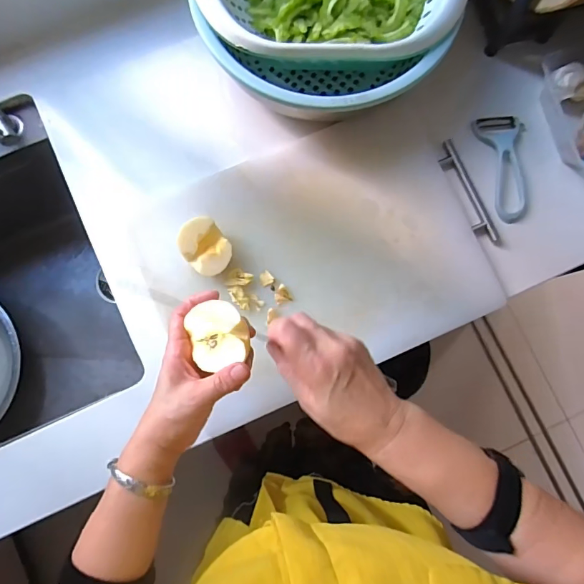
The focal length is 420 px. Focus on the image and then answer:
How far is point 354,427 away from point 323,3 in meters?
0.467

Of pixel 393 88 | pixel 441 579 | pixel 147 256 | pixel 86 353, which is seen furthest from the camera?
pixel 86 353

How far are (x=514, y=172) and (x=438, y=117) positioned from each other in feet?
0.401

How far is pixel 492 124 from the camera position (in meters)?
0.552

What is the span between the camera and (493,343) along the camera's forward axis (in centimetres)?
131.8

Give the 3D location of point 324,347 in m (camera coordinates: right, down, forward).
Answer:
(0.026, 0.044, 0.331)

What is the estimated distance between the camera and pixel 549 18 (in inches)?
21.58

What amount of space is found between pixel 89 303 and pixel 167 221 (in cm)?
32.9

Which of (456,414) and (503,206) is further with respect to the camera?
(456,414)

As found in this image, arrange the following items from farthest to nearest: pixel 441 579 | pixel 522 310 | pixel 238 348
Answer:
1. pixel 522 310
2. pixel 238 348
3. pixel 441 579

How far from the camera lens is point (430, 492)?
32.4cm

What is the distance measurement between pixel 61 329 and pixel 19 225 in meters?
0.195

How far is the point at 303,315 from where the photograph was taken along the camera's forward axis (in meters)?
0.358

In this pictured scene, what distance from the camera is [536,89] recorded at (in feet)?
1.833

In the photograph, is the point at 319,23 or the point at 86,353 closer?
the point at 319,23

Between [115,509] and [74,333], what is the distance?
0.481 meters

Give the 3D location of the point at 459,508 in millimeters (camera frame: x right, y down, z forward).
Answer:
(130, 168, 318)

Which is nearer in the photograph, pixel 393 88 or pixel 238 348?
pixel 238 348

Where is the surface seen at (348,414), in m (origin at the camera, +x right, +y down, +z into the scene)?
(0.045, 0.097, 0.327)

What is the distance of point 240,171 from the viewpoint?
1.775ft

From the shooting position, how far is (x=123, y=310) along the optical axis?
52.3cm

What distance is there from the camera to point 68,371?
0.737 m

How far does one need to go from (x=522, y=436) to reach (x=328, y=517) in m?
1.143
